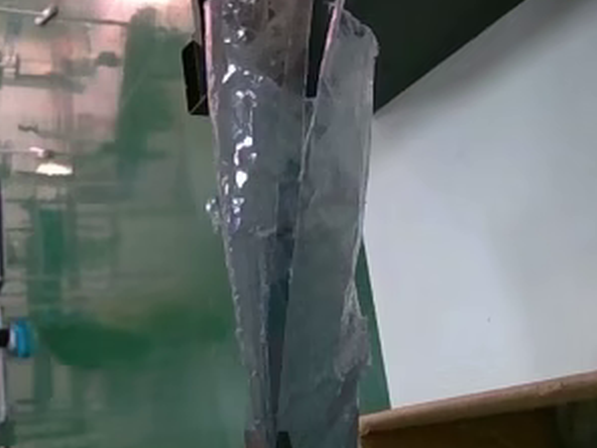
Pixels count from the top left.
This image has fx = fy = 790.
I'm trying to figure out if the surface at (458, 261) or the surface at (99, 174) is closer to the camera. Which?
The surface at (458, 261).

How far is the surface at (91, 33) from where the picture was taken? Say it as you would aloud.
Four hundred thirty-four centimetres.

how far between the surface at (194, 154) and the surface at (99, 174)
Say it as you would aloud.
One hundred twenty-five centimetres.

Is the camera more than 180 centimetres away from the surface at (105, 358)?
Yes.

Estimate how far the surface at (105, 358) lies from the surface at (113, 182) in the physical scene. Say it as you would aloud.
Ninety-one centimetres.

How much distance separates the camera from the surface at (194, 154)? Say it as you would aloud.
Three hundred seventeen centimetres.

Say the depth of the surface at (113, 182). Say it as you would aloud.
Four hundred three centimetres.

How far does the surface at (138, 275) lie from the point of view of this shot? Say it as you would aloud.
Three hundred seventy centimetres.

